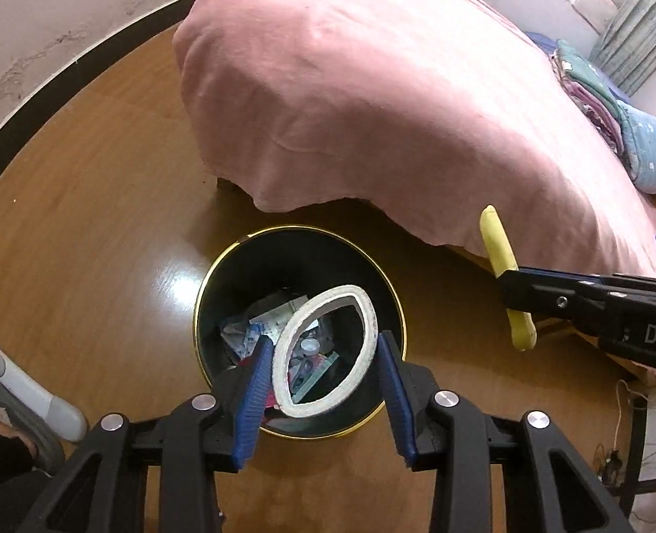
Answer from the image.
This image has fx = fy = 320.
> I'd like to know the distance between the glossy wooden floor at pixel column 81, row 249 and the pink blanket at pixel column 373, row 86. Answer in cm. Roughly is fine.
About 58 cm, straight-line.
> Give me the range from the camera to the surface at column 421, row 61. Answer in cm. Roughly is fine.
I'd estimate 31 cm.
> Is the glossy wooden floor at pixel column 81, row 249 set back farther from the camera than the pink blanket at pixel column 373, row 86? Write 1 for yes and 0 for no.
1
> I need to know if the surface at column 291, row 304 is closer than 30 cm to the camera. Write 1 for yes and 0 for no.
0
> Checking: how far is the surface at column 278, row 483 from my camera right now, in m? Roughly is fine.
It's about 0.45 m away.
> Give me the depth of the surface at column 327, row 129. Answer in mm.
It's about 308 mm away.
